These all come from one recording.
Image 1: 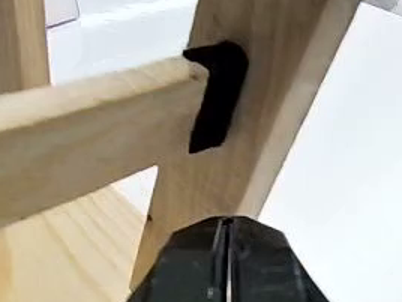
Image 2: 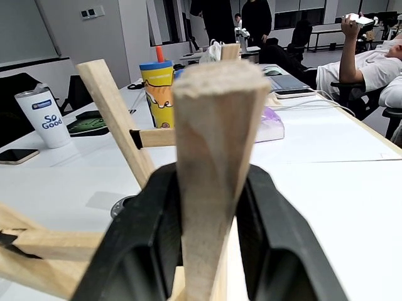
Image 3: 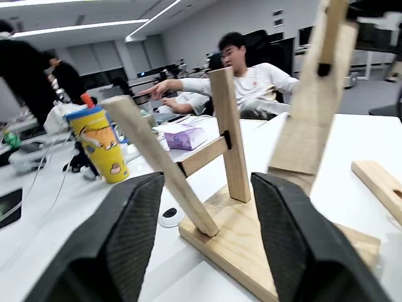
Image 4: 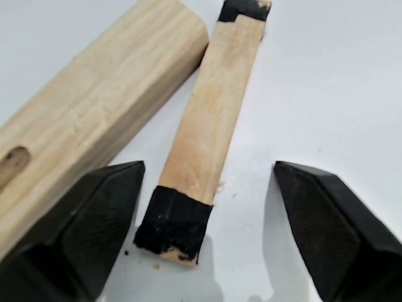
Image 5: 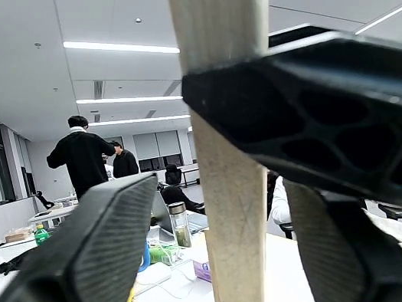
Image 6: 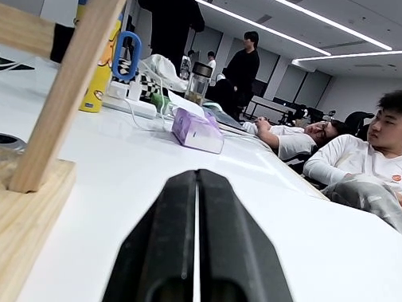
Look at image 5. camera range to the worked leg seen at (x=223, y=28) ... 6.3cm
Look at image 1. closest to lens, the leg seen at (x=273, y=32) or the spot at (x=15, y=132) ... the spot at (x=15, y=132)
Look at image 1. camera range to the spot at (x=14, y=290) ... 21.2cm
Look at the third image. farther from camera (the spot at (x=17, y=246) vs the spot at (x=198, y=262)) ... the spot at (x=17, y=246)
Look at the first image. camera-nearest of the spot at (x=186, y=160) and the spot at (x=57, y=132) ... the spot at (x=57, y=132)
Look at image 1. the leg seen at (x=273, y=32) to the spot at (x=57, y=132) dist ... 5.4cm
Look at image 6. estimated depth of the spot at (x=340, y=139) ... 121.1cm
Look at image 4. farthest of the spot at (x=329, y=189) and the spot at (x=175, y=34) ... the spot at (x=175, y=34)
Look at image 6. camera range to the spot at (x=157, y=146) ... 46.9cm
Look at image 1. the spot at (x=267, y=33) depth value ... 10.7cm
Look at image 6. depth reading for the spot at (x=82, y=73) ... 16.6cm
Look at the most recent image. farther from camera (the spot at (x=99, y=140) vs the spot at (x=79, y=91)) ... the spot at (x=99, y=140)
